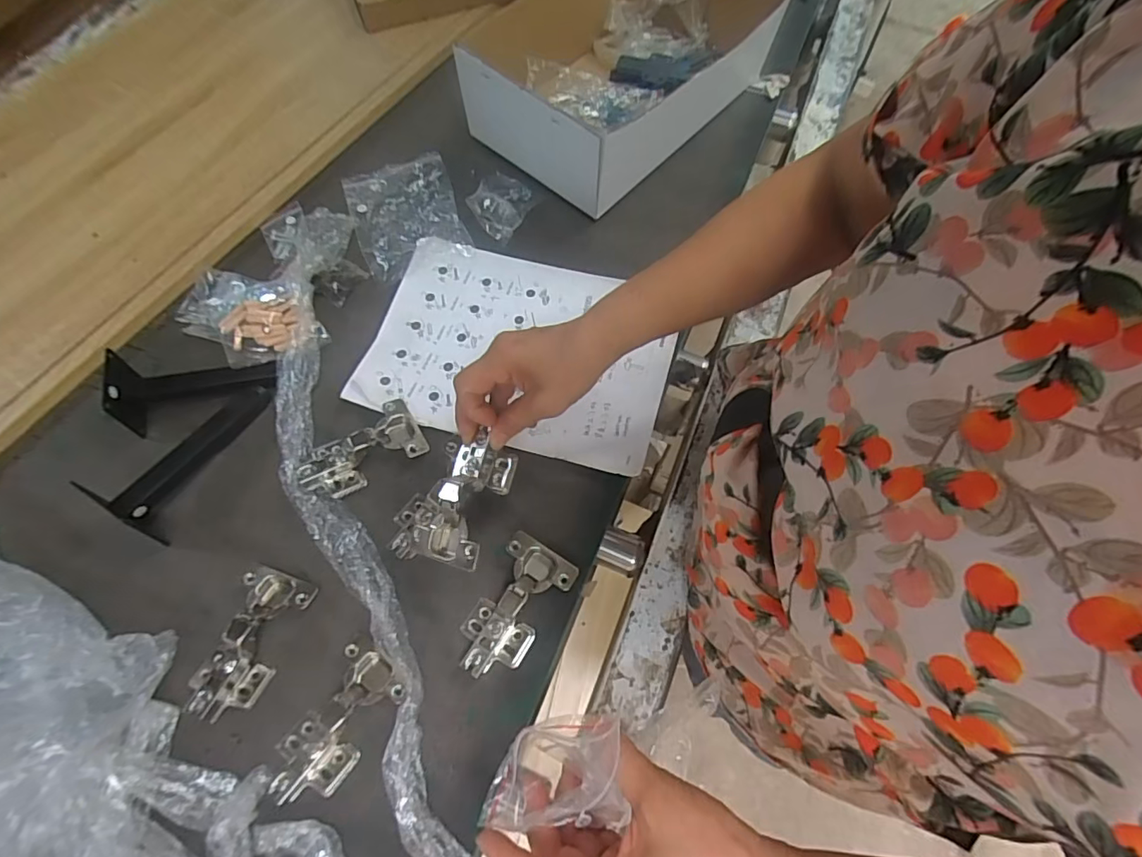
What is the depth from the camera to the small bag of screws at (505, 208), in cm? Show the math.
Edges: (521, 181), (483, 231)
Physical size across the line of sight ≈ 6.8 cm
Size in pixels = sqrt((521 - 483)^2 + (231 - 181)^2) = 63 px
Focal length ≈ 530 px
Distance from the camera = focal length * physical size / size in pixels = 530 * 6.8 / 63 = 57.2 cm
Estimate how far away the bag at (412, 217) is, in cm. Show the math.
Edges: (359, 174), (398, 280)
Physical size across the line of sight ≈ 12.4 cm
Size in pixels = sqrt((398 - 359)^2 + (280 - 174)^2) = 113 px
Distance from the camera = focal length * physical size / size in pixels = 530 * 12.4 / 113 = 58.2 cm
